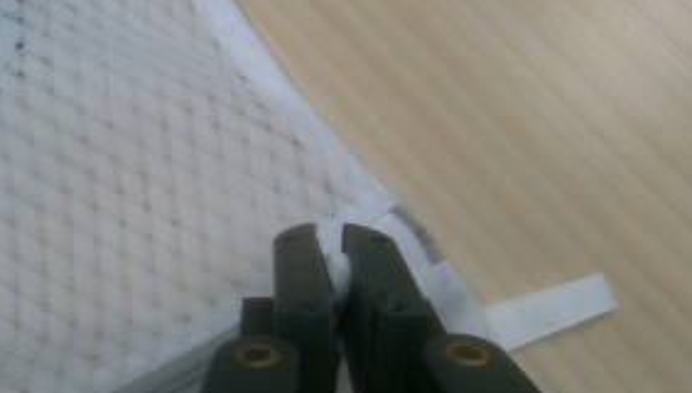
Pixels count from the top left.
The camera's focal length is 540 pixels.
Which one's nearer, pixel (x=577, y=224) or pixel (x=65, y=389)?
That's pixel (x=65, y=389).
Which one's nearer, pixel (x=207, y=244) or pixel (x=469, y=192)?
That's pixel (x=207, y=244).
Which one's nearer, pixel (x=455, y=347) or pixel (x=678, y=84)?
That's pixel (x=455, y=347).
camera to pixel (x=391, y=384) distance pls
Around 2.9 inches.
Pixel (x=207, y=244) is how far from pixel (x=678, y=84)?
Just about 6.0 inches.
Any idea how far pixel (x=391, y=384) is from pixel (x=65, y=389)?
Close to 2.4 inches.
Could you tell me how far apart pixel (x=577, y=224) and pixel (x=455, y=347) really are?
I get 3.8 inches.
